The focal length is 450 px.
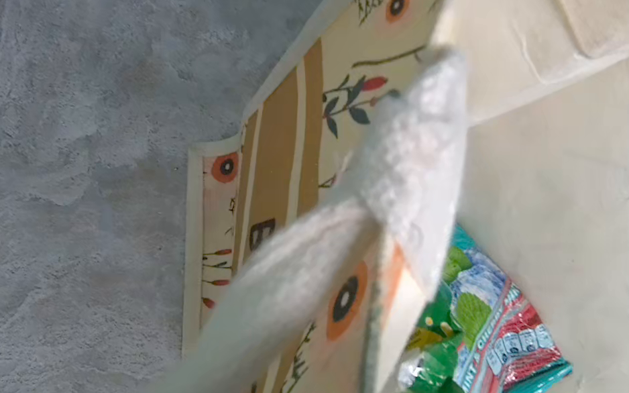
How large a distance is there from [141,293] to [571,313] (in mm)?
266

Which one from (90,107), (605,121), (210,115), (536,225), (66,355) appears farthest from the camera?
(210,115)

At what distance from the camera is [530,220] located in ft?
0.751

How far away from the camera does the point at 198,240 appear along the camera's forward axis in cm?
33.5

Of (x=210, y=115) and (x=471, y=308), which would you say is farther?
(x=210, y=115)

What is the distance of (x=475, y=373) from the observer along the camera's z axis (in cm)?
21.3

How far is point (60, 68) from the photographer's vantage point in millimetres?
342

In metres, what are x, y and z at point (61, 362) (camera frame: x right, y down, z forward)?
(-0.156, 0.097, 0.285)

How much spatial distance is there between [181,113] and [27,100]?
0.332 ft

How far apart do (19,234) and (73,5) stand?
169mm

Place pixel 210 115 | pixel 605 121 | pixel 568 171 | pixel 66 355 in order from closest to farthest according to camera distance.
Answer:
1. pixel 605 121
2. pixel 568 171
3. pixel 66 355
4. pixel 210 115

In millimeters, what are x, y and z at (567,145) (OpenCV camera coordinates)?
(116, -21, 201)

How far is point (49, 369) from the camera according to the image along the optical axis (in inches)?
11.10

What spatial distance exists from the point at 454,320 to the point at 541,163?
8.3 centimetres

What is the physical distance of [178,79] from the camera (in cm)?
37.0

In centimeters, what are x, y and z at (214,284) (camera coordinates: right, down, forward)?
(-7.1, 6.0, 32.8)

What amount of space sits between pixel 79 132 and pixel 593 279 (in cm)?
33.7

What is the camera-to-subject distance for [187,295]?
32.0cm

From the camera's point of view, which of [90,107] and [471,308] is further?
[90,107]

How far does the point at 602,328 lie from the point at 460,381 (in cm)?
8.3

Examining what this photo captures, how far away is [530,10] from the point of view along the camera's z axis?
14.2cm

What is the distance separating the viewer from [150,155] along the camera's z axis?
0.344 m
